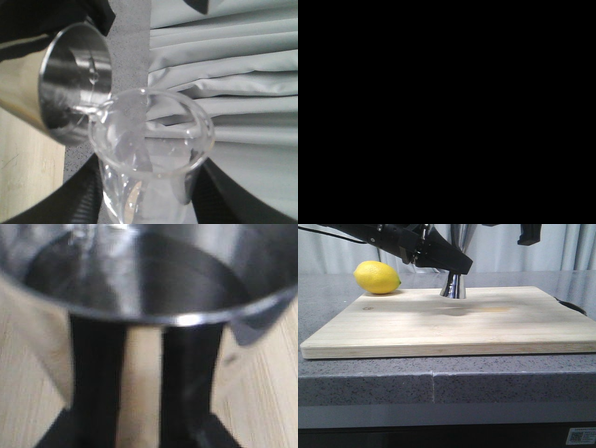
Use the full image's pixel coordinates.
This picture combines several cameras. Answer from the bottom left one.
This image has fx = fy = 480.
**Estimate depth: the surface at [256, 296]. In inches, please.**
4.0 in

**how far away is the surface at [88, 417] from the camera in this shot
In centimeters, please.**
7.6 cm

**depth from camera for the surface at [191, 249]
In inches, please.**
4.3 in

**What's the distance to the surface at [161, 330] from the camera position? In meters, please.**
0.058 m

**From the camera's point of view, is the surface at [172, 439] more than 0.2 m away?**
nope

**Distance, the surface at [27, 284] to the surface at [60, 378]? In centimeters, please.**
1.8 cm

